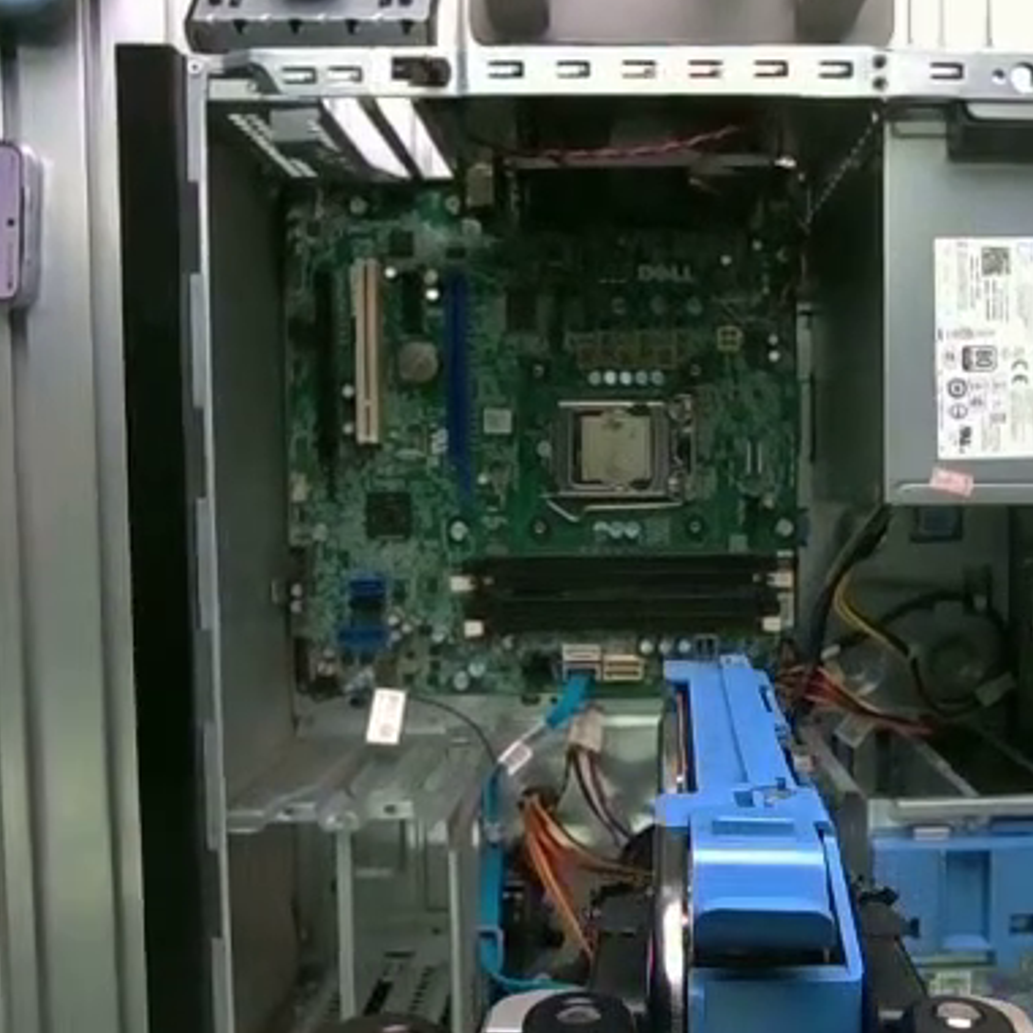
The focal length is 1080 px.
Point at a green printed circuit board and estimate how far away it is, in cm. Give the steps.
Position in the image: (542, 433)
Edges: (541, 229), (548, 688)
Size in the image = √((548 - 541)² + (688 - 229)²) = 459 px
True size ≈ 22.0 cm
Distance = focal length × true size / size in the image = 1080 × 22.0 / 459 = 51.8 cm
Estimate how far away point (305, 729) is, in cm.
52.1
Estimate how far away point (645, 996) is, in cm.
12.6
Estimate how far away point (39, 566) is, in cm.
52.7
